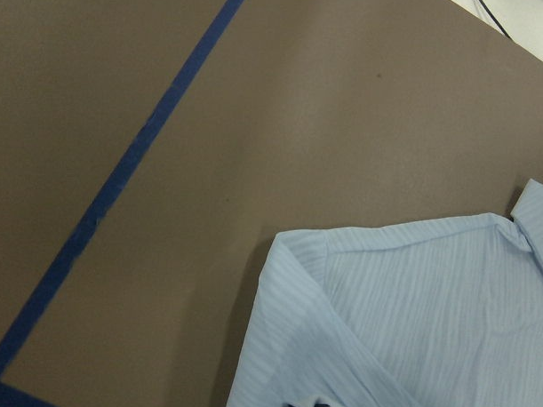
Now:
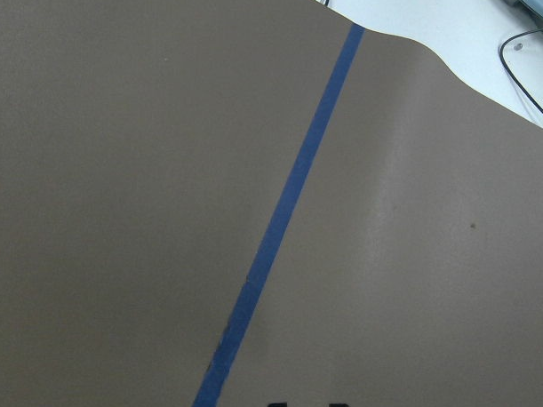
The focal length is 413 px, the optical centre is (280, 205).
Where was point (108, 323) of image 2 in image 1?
[55, 103]
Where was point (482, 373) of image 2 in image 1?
[367, 186]
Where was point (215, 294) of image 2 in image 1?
[144, 96]
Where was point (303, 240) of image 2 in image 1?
[224, 68]
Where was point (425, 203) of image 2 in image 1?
[338, 55]
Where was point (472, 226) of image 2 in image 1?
[379, 78]
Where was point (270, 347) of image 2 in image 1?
[186, 139]
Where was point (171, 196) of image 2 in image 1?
[113, 20]
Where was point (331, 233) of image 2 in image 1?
[249, 66]
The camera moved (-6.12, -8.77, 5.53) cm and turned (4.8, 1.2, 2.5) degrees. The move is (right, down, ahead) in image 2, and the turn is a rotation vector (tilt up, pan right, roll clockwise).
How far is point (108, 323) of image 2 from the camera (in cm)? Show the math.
Same point in image 1: (55, 103)
Lens distortion: small
Without the rotation = (55, 103) rotated by (-4.8, -1.2, -2.5) degrees = (44, 148)
Parallax in y = 148 - 323 = -175 px
Pixels from centre = 148 - 205 = -57 px
Depth = (focal length · move down - pixels from centre · move ahead) / parallax = (413 · (-8.77) - (-57) · 5.53) / (-175) = (-3622.01 - (-315.21)) / (-175) = -3306.8 / (-175) = 18.9 cm
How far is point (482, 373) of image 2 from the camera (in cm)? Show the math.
Same point in image 1: (367, 186)
Lens distortion: small
Without the rotation = (367, 186) rotated by (-4.8, -1.2, -2.5) degrees = (358, 217)
Parallax in y = 217 - 373 = -156 px
Pixels from centre = 217 - 205 = 12 px
Depth = (focal length · move down - pixels from centre · move ahead) / parallax = (413 · (-8.77) - 12 · 5.53) / (-156) = (-3622.01 - 66.36) / (-156) = -3688.37 / (-156) = 23.6 cm
